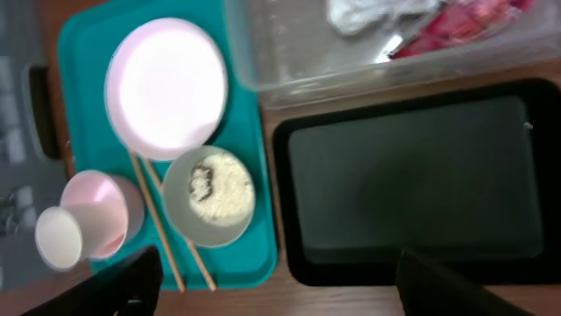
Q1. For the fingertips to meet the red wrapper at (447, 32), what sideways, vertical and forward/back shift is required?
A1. Right: 167 mm, up: 68 mm and forward: 236 mm.

